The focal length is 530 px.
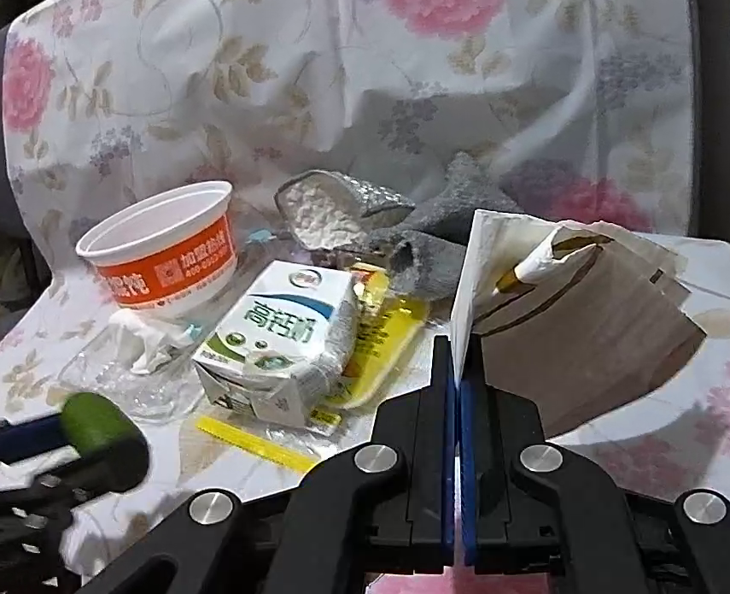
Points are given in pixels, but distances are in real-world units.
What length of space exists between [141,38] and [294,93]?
0.573 ft

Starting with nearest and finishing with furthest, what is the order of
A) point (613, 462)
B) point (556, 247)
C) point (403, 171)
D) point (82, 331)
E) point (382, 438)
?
1. point (382, 438)
2. point (556, 247)
3. point (613, 462)
4. point (403, 171)
5. point (82, 331)

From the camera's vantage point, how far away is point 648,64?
1.165 feet

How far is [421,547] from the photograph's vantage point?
70 mm

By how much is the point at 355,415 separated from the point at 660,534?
25.4 centimetres

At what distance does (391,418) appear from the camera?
0.097 meters

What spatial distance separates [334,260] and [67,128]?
0.340 m

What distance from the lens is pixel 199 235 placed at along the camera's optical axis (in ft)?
1.265

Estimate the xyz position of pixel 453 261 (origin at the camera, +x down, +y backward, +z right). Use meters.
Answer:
(-0.026, -0.379, 0.065)

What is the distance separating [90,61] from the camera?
18.38 inches

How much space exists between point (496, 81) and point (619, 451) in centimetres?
30.9

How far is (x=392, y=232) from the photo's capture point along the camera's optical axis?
1.355 ft

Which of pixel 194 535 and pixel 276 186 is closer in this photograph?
pixel 194 535

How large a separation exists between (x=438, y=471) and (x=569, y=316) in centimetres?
7.0

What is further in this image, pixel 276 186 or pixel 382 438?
pixel 276 186

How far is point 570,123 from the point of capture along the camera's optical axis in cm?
40.2

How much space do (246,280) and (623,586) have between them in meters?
0.408

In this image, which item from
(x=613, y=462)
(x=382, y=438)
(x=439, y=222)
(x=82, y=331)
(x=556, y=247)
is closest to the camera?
(x=382, y=438)

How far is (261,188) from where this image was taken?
0.498 m

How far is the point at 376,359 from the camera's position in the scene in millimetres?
335

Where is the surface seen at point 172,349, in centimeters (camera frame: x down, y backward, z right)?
(4.1, -36.5, -14.1)

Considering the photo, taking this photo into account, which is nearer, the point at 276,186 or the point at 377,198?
the point at 377,198

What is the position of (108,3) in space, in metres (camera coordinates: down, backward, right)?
(-0.289, -0.445, -0.286)
